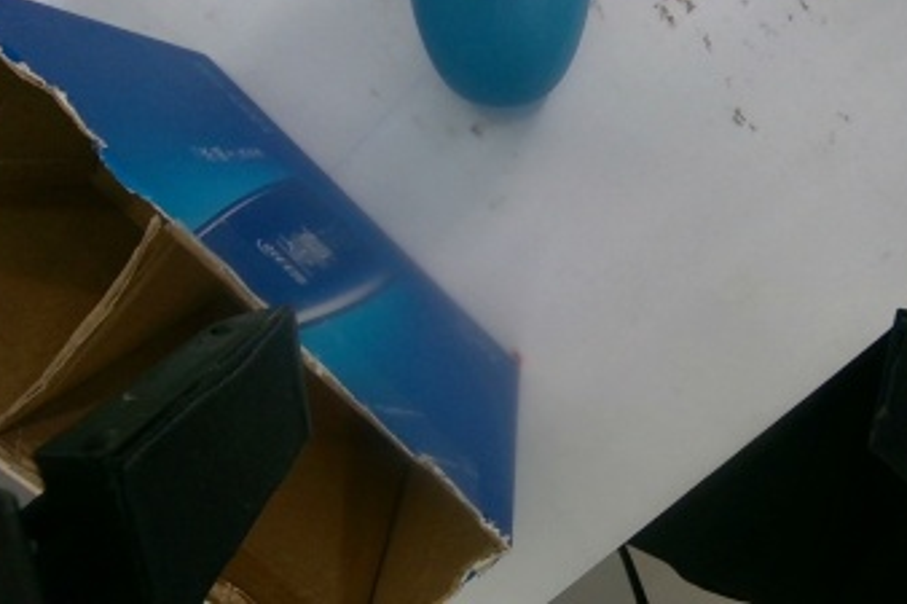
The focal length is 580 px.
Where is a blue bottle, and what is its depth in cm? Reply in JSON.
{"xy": [497, 25], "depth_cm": 25.1}
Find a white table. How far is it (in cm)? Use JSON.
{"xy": [768, 216], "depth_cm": 33.6}
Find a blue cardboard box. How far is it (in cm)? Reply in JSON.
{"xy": [366, 312], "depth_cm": 23.3}
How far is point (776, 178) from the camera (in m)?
0.331
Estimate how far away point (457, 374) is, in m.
0.263
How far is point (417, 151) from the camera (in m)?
0.324
